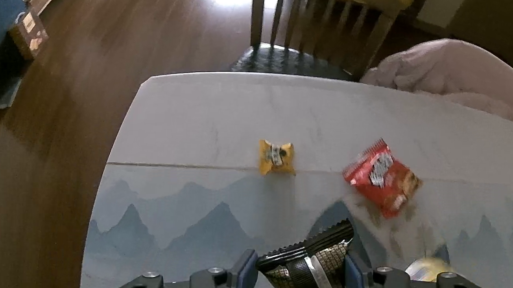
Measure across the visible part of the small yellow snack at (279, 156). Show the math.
Physical span ≈ 4.9 cm
Edge pixels: (259, 157), (293, 156)
Span in the image = √((293 − 259)² + (157 − 156)²) = 34 px
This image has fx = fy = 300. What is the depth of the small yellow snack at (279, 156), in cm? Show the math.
Distance from the camera = focal length × physical span ÷ span in the image = 300 × 4.9 ÷ 34 = 43.2 cm
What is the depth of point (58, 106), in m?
1.204
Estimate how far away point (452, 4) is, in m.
1.645
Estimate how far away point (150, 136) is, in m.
0.414
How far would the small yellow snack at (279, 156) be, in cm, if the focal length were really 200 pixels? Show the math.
Distance from the camera = focal length × physical span ÷ span in the image = 200 × 4.9 ÷ 34 = 28.8 cm
